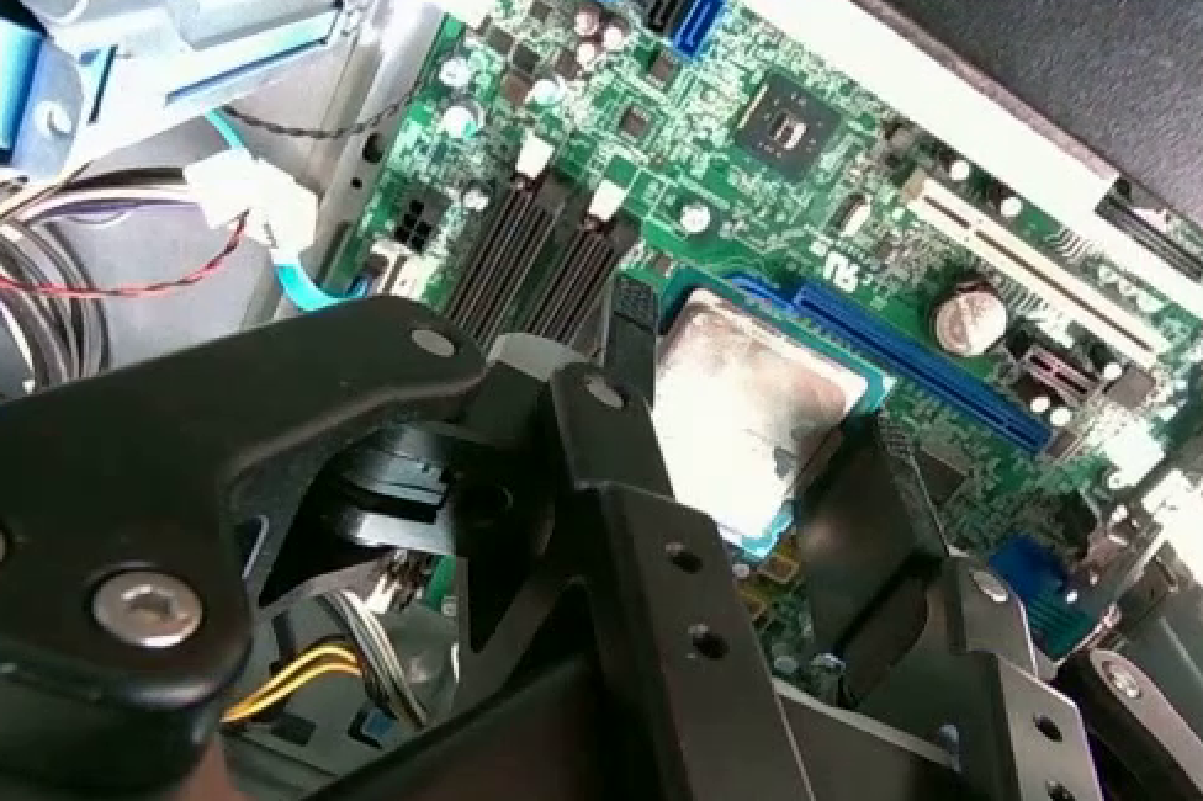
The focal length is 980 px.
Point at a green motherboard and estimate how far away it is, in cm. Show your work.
Location: (760, 178)
Opposite edges: (421, 75), (1192, 463)
Apparent span = √((1192 - 421)² + (463 - 75)²) = 863 px
Real span ≈ 24.7 cm
Distance from the camera = focal length · real span / apparent span = 980 · 24.7 / 863 = 28.0 cm
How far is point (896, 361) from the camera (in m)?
0.275
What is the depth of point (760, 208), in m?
0.262
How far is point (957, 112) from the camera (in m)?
0.107
